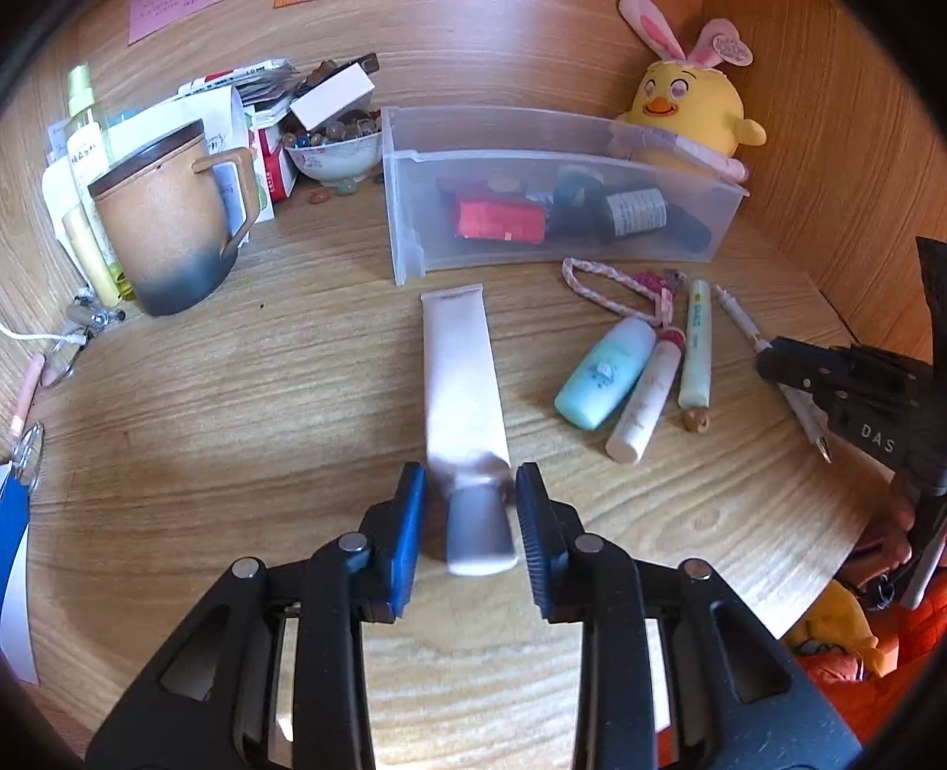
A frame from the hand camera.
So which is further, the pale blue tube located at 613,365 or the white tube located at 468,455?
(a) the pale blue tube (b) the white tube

a

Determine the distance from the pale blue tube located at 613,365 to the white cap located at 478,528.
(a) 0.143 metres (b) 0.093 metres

b

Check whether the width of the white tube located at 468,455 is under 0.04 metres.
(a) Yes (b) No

a

